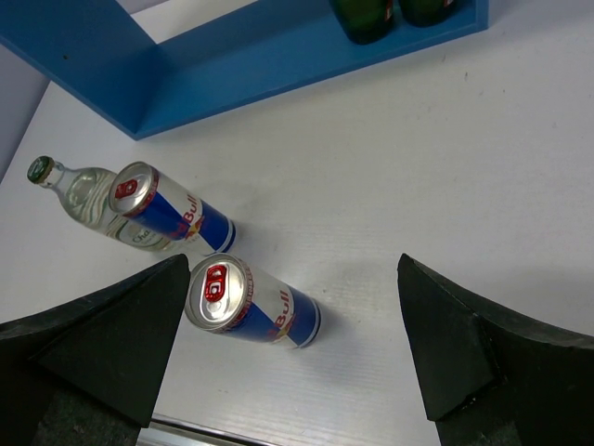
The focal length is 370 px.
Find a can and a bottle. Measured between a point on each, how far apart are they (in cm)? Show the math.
Can: pixel (238, 301), depth ≈ 22.9 cm
Bottle: pixel (81, 190), depth ≈ 35.1 cm
Gap in the image plane ≈ 19.3 cm
Depth gap = 35.1 − 22.9 = 12.2 cm
Straight-line distance = √(gap in the image plane² + depth gap²) = √(19.3² + 12.2²) = 22.8 cm
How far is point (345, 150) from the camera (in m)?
0.40
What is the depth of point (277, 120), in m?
0.47
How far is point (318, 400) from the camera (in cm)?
31.4
